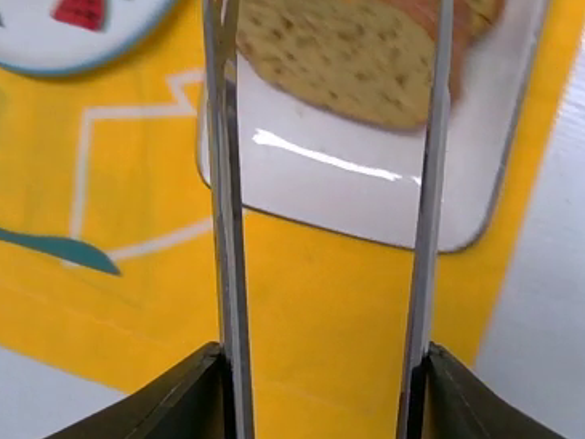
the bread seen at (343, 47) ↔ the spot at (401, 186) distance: 0.076 m
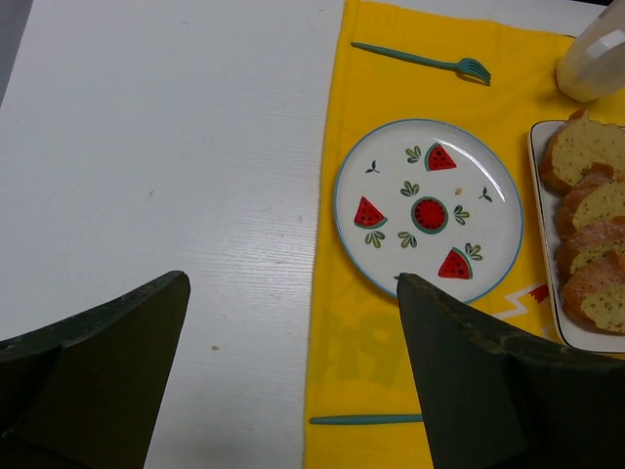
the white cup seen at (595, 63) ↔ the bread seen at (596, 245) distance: 0.206 m
